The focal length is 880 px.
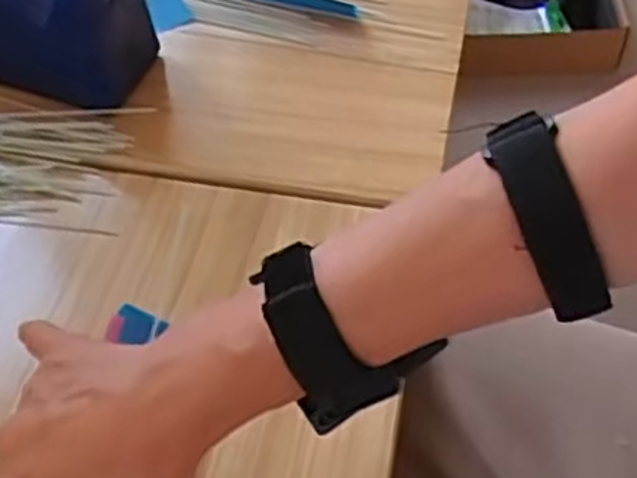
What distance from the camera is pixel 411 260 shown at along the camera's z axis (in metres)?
0.31

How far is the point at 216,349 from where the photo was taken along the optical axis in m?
0.33

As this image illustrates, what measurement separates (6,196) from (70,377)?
20.0 cm

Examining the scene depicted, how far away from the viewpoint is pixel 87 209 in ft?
1.75

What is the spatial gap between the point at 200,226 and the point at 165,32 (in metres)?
0.17

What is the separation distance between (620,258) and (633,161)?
0.04m

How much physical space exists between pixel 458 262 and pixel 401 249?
2.0cm

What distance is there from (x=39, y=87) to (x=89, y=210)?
0.10 meters

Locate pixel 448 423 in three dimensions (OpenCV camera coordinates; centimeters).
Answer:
(6.8, 9.6, 46.7)

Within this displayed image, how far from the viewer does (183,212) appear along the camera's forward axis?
0.53 metres

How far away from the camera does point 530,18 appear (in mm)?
1383

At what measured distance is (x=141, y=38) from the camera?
578 millimetres

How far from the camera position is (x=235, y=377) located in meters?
0.33

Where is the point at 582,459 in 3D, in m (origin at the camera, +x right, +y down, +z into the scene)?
(0.132, 0.109, 0.444)

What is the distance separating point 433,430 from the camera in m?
0.47

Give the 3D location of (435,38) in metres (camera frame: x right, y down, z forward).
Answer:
(0.081, -0.139, 0.603)

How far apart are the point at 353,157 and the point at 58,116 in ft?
0.62

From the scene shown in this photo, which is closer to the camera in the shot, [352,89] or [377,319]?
[377,319]

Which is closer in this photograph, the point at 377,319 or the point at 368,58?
the point at 377,319

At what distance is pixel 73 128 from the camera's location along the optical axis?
557mm
